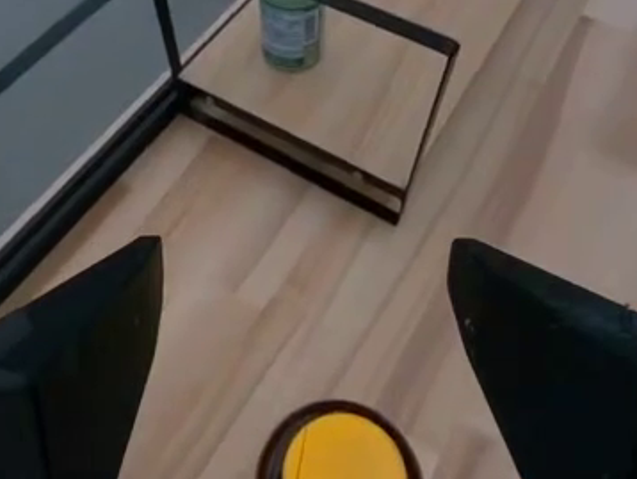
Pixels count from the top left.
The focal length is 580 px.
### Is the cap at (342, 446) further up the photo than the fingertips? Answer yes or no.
No.

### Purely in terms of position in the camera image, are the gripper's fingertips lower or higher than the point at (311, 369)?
The gripper's fingertips are higher in the camera image.

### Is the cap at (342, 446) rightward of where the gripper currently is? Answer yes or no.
Yes

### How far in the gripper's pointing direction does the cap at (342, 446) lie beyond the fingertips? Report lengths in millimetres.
About 74 millimetres, forward only.

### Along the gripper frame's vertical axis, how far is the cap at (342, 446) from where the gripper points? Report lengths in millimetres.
Move 119 millimetres down.

